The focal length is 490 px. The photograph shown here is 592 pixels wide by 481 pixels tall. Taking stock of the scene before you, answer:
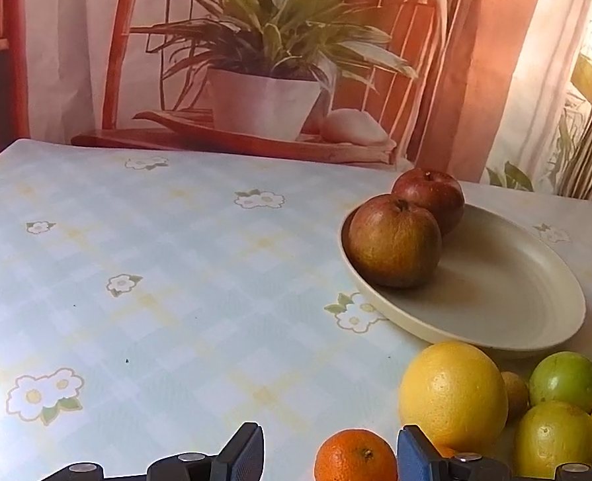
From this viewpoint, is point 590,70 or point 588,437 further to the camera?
point 590,70

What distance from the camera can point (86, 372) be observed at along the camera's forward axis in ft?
0.831

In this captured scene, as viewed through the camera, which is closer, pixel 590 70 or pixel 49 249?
pixel 49 249

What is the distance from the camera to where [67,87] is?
0.581 metres

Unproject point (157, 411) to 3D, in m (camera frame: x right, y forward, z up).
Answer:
(-0.073, 0.238, -0.086)

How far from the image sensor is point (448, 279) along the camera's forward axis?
1.197 ft

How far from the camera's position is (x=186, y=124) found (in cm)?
62.7

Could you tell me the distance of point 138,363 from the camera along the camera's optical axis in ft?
0.866

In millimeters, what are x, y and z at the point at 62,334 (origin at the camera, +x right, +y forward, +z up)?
(-143, 275, -53)

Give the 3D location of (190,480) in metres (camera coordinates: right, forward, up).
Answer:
(-0.021, 0.087, -0.046)

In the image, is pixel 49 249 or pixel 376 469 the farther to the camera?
pixel 49 249

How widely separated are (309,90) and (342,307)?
360 mm

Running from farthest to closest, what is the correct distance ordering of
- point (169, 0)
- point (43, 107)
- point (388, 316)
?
point (43, 107), point (169, 0), point (388, 316)

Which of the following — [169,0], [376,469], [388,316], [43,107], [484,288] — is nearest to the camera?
[376,469]

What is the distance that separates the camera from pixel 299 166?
522mm

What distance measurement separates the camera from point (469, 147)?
0.665 m

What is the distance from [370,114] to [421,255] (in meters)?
0.345

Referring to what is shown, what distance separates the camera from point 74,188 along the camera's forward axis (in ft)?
1.426

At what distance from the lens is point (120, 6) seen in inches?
20.98

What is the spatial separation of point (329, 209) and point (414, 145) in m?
0.266

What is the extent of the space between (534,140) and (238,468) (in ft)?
2.273

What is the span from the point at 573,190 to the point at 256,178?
52.2 centimetres

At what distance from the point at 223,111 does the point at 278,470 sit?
492mm
